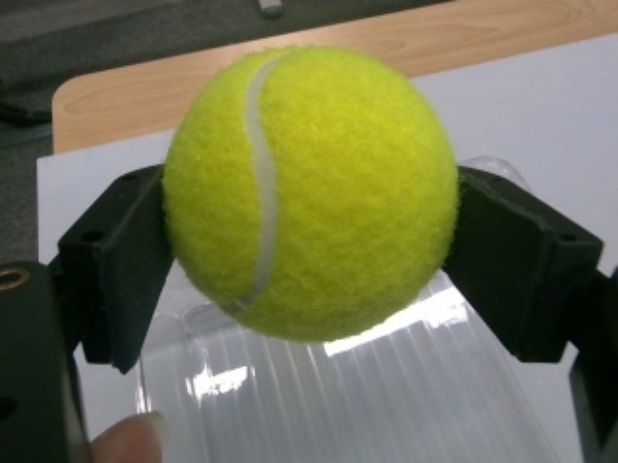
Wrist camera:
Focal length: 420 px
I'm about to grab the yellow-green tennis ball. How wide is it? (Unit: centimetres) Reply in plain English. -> Probably around 6.6 cm.
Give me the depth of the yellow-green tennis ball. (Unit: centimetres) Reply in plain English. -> Roughly 7.9 cm from the viewpoint.
